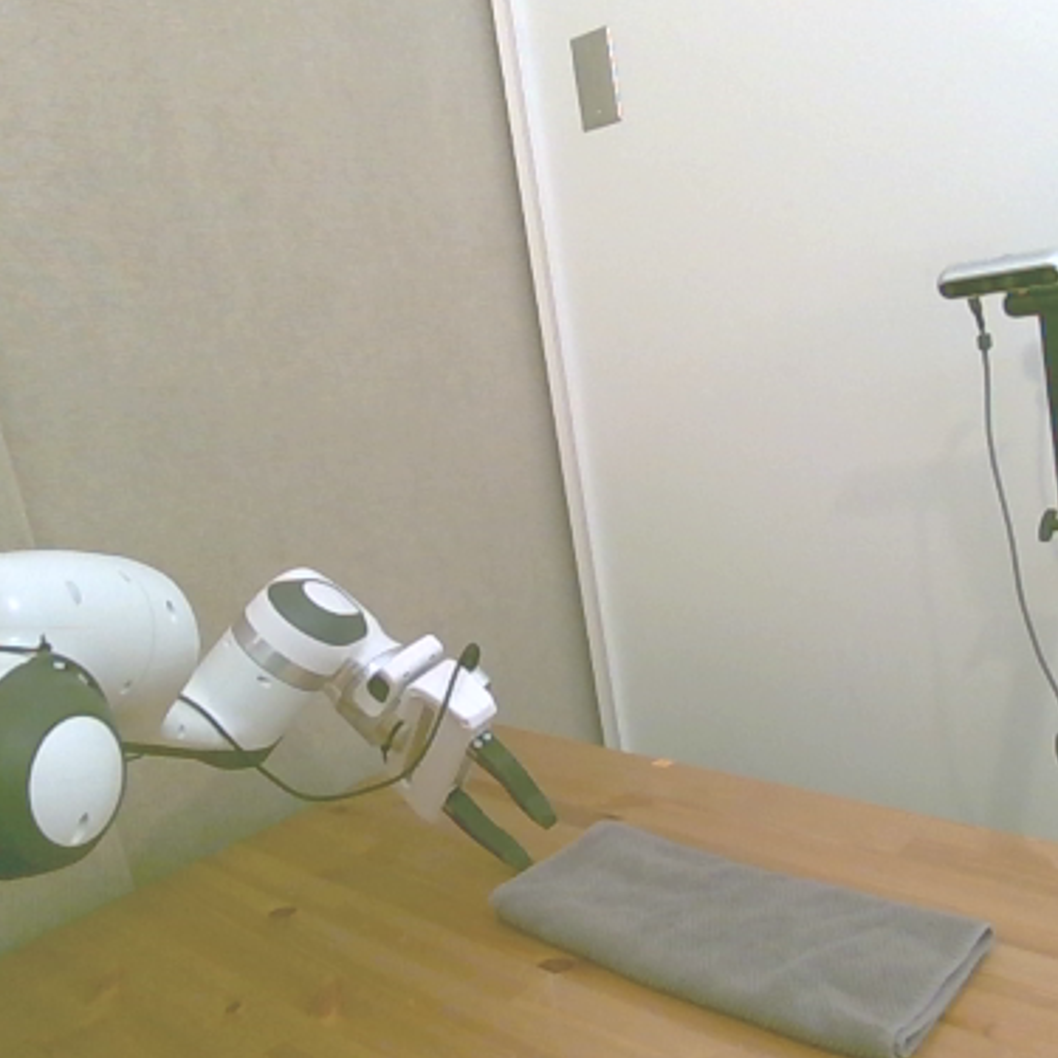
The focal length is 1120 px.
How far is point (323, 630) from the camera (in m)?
0.954
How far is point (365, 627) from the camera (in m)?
1.018
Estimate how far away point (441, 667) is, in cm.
98.5
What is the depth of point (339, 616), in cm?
97.2
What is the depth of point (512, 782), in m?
0.983
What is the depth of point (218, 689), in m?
0.951
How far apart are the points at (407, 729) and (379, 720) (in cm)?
2.9
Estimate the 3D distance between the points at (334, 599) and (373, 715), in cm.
11.1
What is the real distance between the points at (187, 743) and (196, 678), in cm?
7.6
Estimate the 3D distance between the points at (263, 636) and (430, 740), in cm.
17.5
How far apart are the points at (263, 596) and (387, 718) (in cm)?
15.8
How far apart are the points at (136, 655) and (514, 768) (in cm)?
35.4
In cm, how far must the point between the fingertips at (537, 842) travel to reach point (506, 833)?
5.2
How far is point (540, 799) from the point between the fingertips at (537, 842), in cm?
5.4
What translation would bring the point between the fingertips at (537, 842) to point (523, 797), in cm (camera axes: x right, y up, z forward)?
-0.9, 4.8, -3.7
